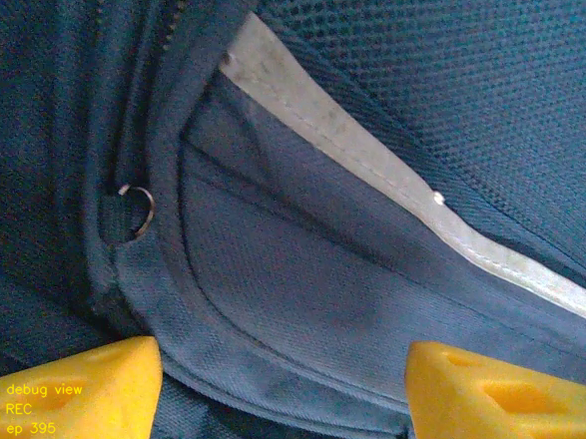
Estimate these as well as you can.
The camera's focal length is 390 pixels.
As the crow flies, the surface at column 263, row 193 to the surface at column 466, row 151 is 4.8 centimeters.
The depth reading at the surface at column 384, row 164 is 8.3 centimeters.
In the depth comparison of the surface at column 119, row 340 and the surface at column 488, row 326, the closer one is the surface at column 119, row 340.
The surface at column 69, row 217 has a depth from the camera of 7.9 centimeters.
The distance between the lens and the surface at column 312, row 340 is 10.1 centimeters.
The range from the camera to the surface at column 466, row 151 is 9.1 centimeters.
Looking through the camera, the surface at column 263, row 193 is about 8.2 centimeters away.
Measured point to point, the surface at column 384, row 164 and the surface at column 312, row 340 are 4.8 centimeters apart.
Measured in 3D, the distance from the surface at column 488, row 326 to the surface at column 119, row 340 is 10.9 centimeters.
